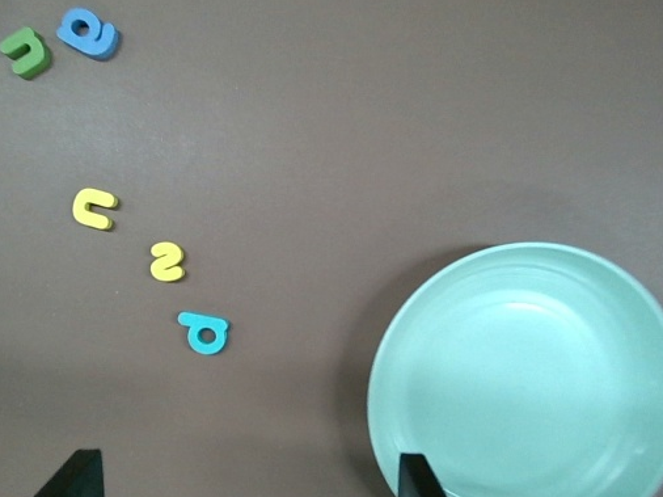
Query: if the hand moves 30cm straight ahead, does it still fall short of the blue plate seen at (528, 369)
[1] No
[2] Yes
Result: 1
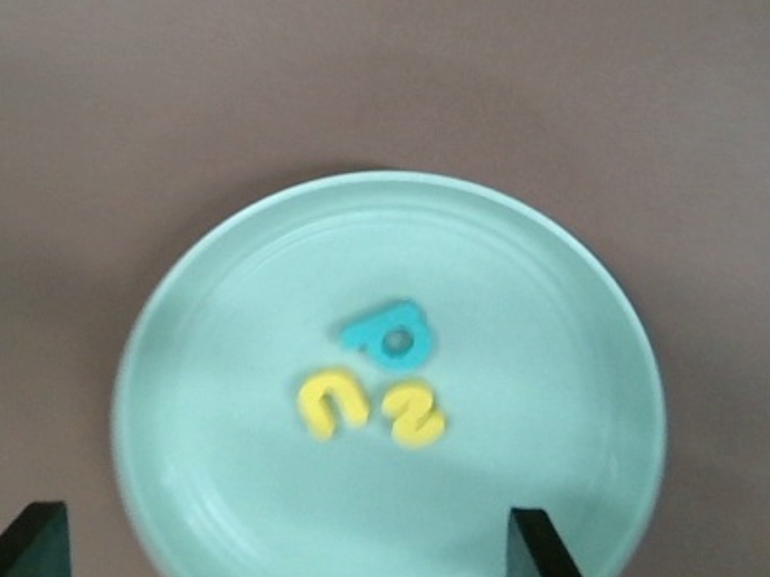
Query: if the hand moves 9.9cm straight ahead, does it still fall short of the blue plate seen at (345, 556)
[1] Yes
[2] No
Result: 1
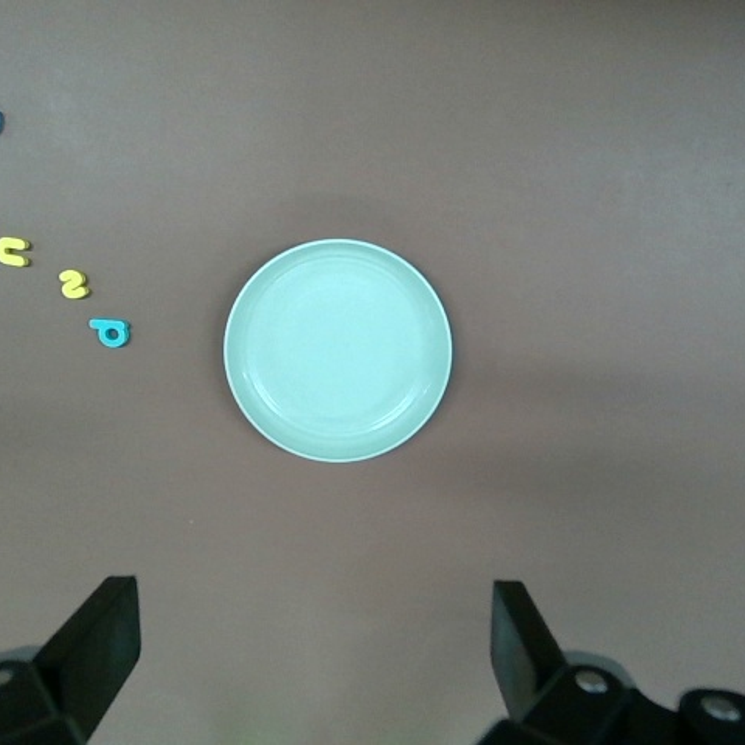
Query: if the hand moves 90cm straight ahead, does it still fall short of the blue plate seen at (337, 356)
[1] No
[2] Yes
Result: 1
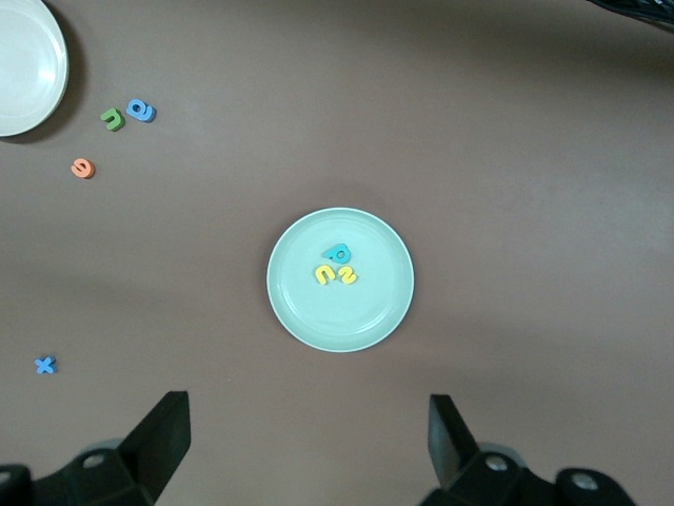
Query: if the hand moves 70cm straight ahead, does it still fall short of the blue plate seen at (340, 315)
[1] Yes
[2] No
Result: 2
